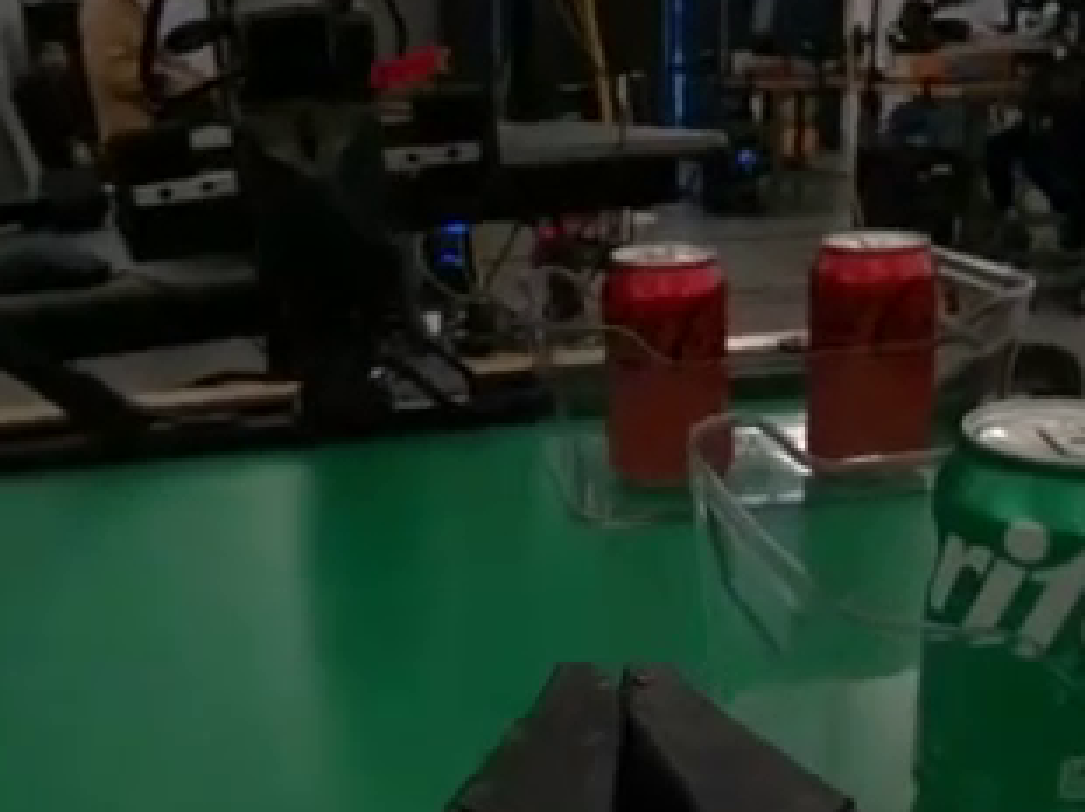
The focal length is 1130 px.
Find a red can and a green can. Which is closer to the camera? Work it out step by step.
Red can: at (876, 292), depth ≈ 57.1 cm
Green can: at (1062, 509), depth ≈ 29.6 cm
Comparison: 29.6 < 57.1
Closer: green can
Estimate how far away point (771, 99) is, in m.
4.924
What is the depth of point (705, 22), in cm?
499.9
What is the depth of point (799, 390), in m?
0.778
